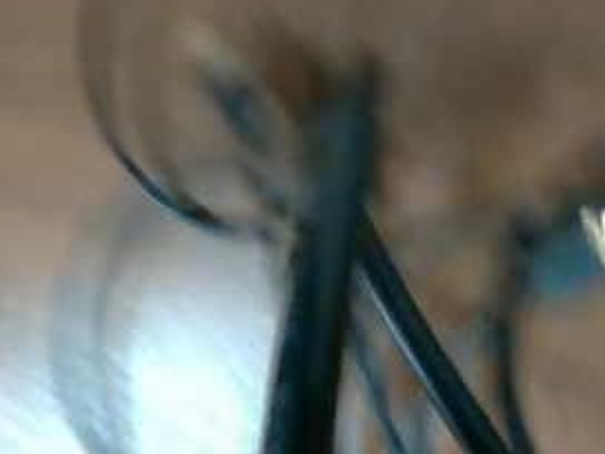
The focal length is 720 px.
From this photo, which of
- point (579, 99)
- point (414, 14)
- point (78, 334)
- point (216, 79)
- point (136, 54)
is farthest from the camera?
point (78, 334)

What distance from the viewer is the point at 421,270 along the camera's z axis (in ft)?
0.757

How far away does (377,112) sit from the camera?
239mm

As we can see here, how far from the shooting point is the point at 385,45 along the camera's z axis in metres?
0.236

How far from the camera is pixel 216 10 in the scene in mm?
278

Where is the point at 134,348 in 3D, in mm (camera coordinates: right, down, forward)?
(-74, 53, 313)

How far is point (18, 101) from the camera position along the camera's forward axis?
35.7 cm

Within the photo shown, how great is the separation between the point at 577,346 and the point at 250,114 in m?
0.139

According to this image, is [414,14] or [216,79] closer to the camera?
[414,14]

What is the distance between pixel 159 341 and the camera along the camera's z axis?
0.304 meters

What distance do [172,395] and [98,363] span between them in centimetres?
4.8

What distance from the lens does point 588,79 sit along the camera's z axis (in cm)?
20.0

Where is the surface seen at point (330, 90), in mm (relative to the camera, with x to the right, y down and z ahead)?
(9, -47, 249)

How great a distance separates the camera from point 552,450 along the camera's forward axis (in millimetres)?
208

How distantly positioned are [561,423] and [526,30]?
0.113 meters

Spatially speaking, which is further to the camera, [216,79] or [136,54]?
[136,54]

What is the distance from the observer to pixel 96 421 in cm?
33.1

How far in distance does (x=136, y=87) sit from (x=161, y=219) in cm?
5.7

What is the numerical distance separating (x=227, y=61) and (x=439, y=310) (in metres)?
0.123

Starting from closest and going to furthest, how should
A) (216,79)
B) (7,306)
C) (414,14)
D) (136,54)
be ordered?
(414,14) → (216,79) → (136,54) → (7,306)

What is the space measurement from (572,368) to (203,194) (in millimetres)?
150

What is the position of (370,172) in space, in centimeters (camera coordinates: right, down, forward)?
(2.2, -1.8, 24.1)

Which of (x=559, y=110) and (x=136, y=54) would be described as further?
(x=136, y=54)
